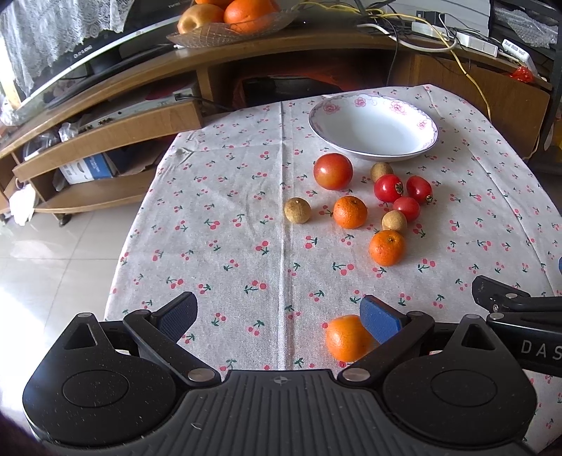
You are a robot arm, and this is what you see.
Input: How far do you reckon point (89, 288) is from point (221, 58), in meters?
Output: about 0.648 meters
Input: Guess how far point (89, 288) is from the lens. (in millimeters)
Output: about 570 millimeters
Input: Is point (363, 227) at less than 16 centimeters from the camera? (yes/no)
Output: no
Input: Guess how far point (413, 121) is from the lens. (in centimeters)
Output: about 33.9 centimeters
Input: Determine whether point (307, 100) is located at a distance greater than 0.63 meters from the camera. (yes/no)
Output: no
